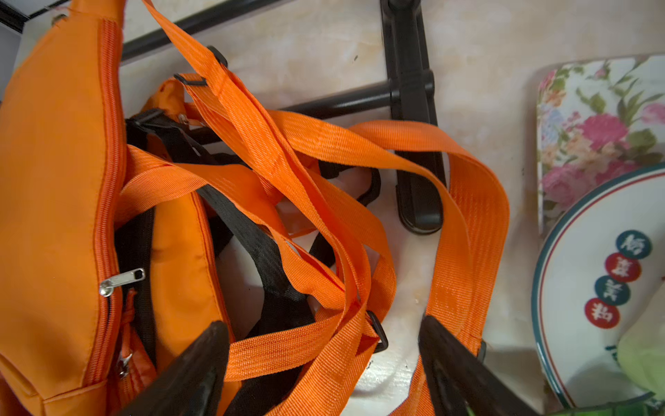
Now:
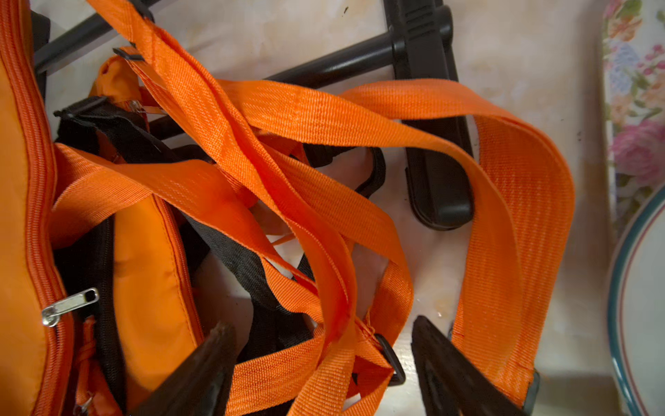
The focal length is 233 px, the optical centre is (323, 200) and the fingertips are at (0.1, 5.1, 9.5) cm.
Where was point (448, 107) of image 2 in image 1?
[428, 144]
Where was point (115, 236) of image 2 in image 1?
[155, 224]
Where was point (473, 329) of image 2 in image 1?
[439, 307]
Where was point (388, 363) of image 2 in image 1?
[375, 333]
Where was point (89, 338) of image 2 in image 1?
[130, 306]
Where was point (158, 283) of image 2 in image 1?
[189, 265]
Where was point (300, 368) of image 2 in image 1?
[311, 341]
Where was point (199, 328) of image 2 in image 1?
[223, 302]
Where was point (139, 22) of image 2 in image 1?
[216, 66]
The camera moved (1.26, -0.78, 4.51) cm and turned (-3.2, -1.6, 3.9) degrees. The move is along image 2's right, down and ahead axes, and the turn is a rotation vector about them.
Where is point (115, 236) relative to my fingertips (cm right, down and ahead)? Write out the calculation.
In image 1: (155, 224)
Lens distortion: small
Corrected for the turn = (155, 224) rotated by (3.2, 1.6, -3.9) degrees = (167, 221)
Disparity in x = 167 - 115 = 52 px
Pixels from centre = 167 - 323 = -156 px
Depth = (focal length × move right - pixels from centre × move ahead) / disparity = (233 × 1.26 - (-156) × 4.51) / 52 = (293.58 - (-703.56)) / 52 = 997.14 / 52 = 19.2 cm
Right of the camera ≈ -17.2 cm
Down from the camera ≈ 2.8 cm
Offset = (right, down, depth) - fingertips = (-17.2, 2.8, 19.2) - (0.1, 5.1, 9.5) = (-17.3, -2.3, 9.7) cm
If I closed now, would that point be between the fingertips? no
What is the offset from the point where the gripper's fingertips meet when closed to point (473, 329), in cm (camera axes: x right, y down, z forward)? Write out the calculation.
In image 1: (439, 307)
Lens distortion: small
Corrected for the turn = (439, 307) rotated by (3.2, 1.6, -3.9) degrees = (451, 285)
Disparity in y = 285 - 329 = -44 px
Pixels from centre = 285 - 200 = 85 px
Depth = (focal length × move down - pixels from centre × move ahead) / disparity = (233 × (-0.78) - 85 × 4.51) / (-44) = (-181.74 - 383.35) / (-44) = -565.09 / (-44) = 12.8 cm
Right of the camera ≈ 8.3 cm
Down from the camera ≈ 6.6 cm
Offset = (right, down, depth) - fingertips = (8.3, 6.6, 12.8) - (0.1, 5.1, 9.5) = (8.2, 1.5, 3.3) cm
If I closed now, would that point be between the fingertips? no
